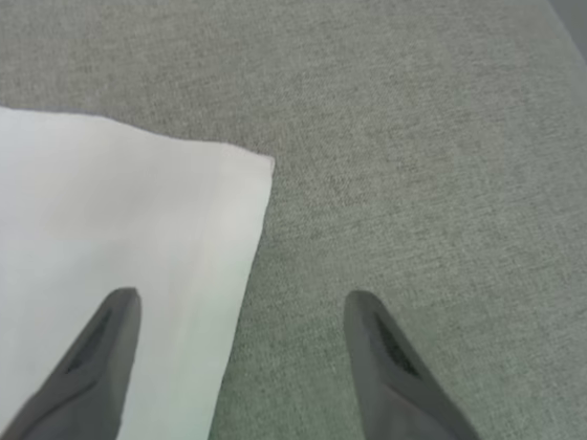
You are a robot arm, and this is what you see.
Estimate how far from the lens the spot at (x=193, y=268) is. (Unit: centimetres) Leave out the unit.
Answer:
16.5
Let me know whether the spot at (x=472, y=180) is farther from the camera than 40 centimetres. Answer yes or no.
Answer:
no
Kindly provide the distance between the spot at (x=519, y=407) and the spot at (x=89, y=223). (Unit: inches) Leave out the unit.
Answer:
5.8
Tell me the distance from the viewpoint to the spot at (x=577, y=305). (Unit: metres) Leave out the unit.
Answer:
0.188
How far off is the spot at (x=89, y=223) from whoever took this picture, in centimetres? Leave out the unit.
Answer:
16.2
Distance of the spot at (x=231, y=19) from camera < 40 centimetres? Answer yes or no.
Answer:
yes
